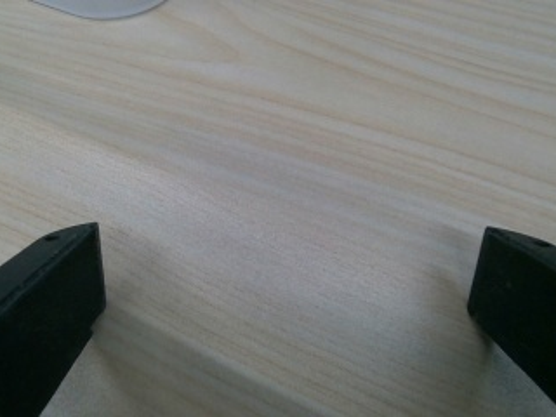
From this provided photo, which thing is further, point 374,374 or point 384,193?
point 384,193

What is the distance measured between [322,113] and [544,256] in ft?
0.347

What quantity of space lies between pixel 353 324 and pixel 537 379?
55 mm

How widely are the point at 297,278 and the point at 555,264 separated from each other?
7.5 centimetres

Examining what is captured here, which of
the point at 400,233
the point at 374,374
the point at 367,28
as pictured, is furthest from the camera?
the point at 367,28

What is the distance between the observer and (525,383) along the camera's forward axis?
0.404 feet

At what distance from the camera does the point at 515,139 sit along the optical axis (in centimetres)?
16.5

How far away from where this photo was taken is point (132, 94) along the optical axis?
0.167 metres

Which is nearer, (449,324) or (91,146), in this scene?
(449,324)

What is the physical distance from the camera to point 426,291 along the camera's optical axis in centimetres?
13.4

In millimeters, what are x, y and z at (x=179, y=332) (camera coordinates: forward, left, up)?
(123, 33, -41)

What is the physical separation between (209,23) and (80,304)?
160mm

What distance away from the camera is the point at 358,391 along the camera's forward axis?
0.391 feet

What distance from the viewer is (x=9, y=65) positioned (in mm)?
173

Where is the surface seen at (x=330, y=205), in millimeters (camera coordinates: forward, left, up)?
(147, -20, 1)

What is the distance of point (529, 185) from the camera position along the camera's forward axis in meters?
0.156

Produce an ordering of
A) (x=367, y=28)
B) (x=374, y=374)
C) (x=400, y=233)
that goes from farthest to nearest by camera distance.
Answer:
(x=367, y=28)
(x=400, y=233)
(x=374, y=374)

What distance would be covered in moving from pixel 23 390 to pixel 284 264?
8.8 cm

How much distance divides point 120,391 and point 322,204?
0.310ft

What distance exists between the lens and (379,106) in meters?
0.169

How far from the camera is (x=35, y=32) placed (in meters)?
0.183

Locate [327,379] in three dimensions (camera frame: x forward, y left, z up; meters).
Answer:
(0.120, -0.015, -0.054)

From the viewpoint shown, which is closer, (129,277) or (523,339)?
(523,339)
